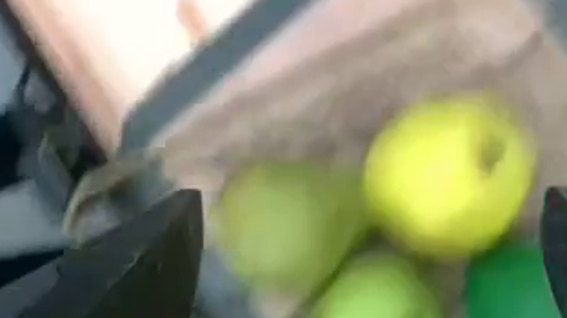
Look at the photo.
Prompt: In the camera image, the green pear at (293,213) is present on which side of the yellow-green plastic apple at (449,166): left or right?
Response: left

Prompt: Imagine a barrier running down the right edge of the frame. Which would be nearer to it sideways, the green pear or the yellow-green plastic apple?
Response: the yellow-green plastic apple

